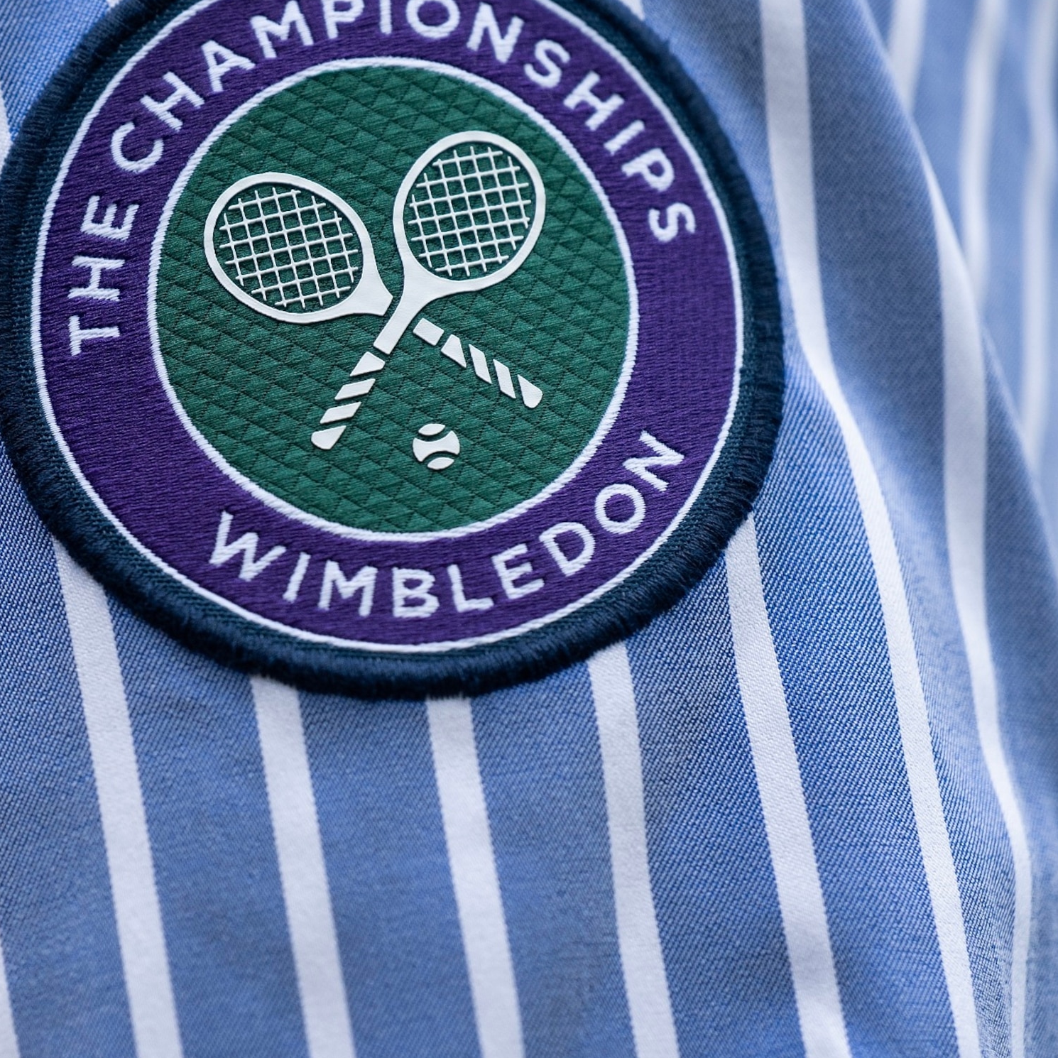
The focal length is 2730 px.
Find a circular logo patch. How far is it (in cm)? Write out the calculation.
Position in the image: (382, 312)
Opposite edges: (55, 83), (723, 541)
Apparent span = √((723 − 55)² + (541 − 83)²) = 810 px
True span ≈ 7.3 cm
Depth = focal length × true span / apparent span = 2730 × 7.3 / 810 = 24.6 cm
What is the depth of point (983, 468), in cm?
26.6
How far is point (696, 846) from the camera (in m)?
0.24
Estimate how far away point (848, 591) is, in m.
0.25
